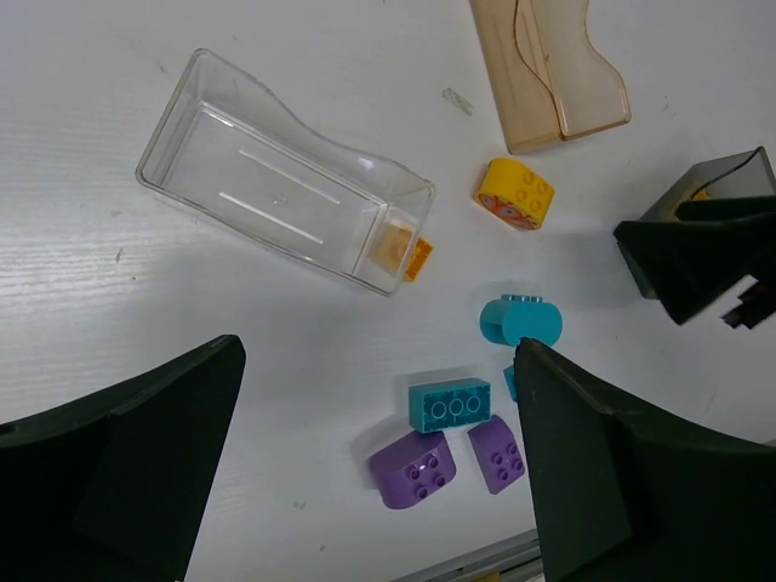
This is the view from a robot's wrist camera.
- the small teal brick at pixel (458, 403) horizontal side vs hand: right
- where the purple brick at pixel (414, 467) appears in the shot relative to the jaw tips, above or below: below
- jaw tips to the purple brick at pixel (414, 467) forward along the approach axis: 3.9 cm
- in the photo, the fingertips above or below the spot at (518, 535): above
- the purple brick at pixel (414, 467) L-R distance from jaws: right by 2.4 cm
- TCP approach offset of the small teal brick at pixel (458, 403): 9.2 cm
